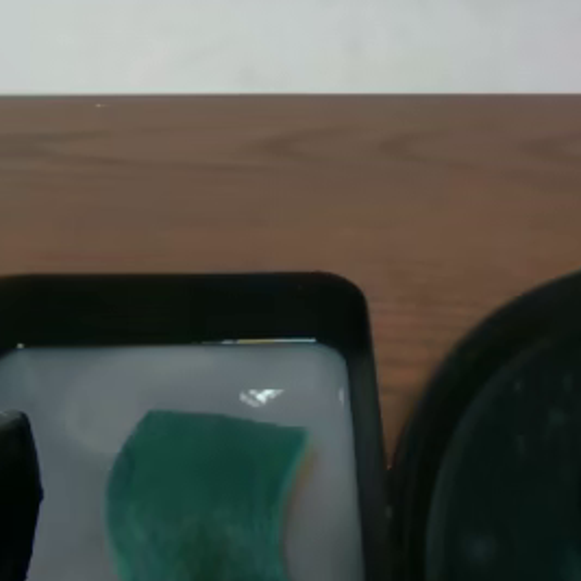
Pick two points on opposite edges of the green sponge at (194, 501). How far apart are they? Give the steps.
Physical size ~ 6.1 cm
Edge pixels: (107, 501), (286, 501)
Size in pixels = 286 - 107 = 179 px
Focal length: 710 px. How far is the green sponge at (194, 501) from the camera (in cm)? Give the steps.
Depth = focal length * physical size / size in pixels = 710 * 6.1 / 179 = 24.2 cm
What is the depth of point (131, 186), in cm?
47.9
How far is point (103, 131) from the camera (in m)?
0.55
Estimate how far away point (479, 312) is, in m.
0.37
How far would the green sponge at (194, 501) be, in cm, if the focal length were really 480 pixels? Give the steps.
Depth = focal length * physical size / size in pixels = 480 * 6.1 / 179 = 16.4 cm
